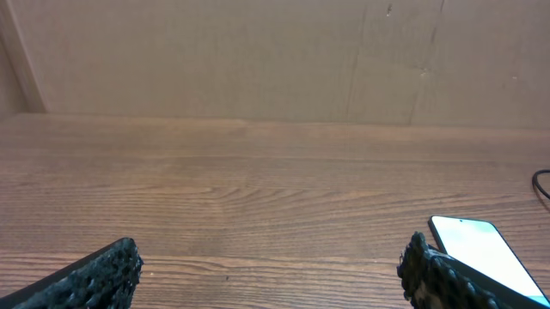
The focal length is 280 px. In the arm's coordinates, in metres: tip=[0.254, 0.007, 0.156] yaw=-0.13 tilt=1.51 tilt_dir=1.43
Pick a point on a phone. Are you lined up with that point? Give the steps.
Phone: at (470, 240)
Going straight down, the gripper lands: below the image
Error right in the image ~ 0.235 m
Error up in the image ~ 0.164 m
Image right, in the arm's axes = (cos(yaw), sin(yaw)) = (cos(-0.13), sin(-0.13)) = (0.992, -0.130)
Image up, in the arm's axes = (-sin(yaw), cos(yaw)) = (0.130, 0.992)
Move = error right * image right + error up * image up = 0.235 * (0.992, -0.130) + 0.164 * (0.130, 0.992) = (0.254, 0.132) m
Target = tip + move = (0.254, 0.007) + (0.254, 0.132) = (0.508, 0.139) m
Length of the move = sqrt(0.254**2 + 0.132**2) = 0.286 m
Lined up (within 0.02 m)? 0.286 >= 0.02, so no
